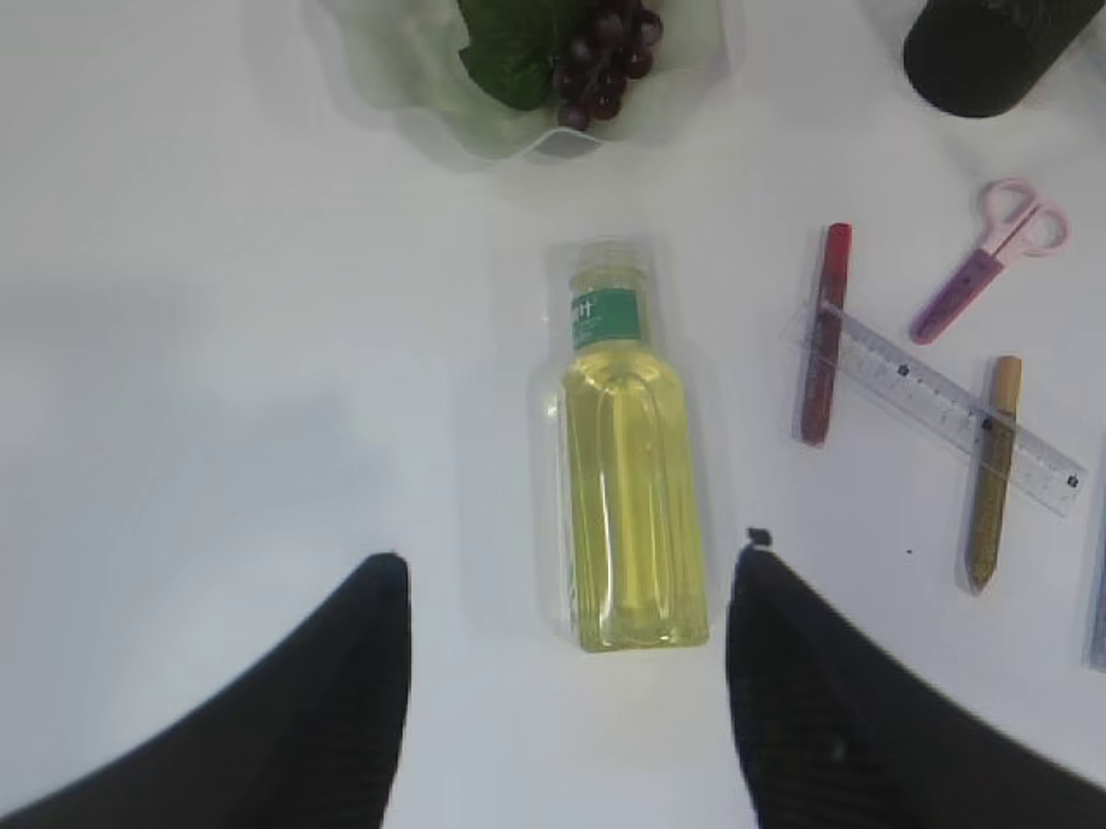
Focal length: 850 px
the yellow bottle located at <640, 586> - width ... 6 centimeters.
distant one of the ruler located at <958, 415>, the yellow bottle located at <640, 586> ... The ruler.
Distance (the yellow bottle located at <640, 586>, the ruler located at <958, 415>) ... 21 centimeters.
